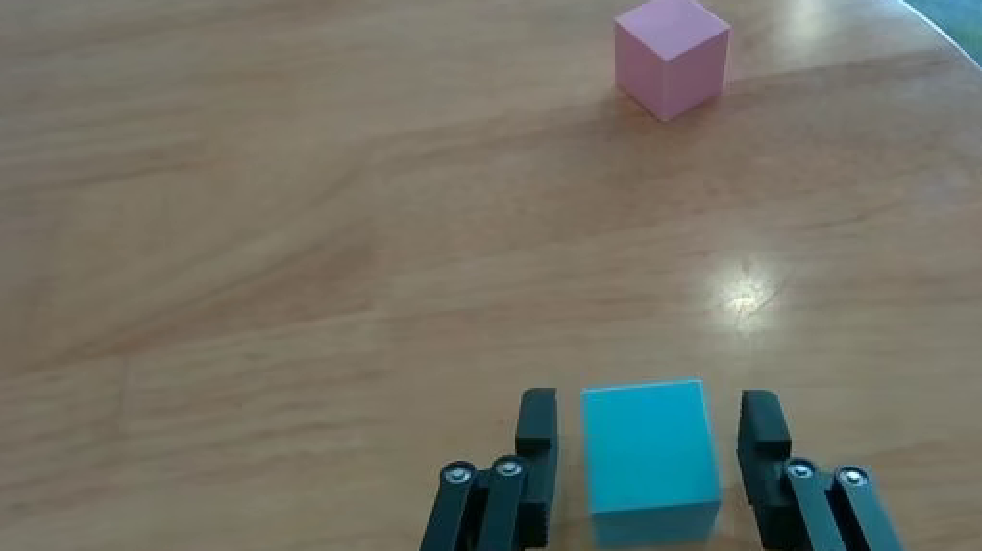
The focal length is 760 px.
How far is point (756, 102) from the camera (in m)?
0.287
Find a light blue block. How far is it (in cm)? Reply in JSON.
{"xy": [650, 463], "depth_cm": 17.2}
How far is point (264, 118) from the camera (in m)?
0.289
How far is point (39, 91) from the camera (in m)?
0.302
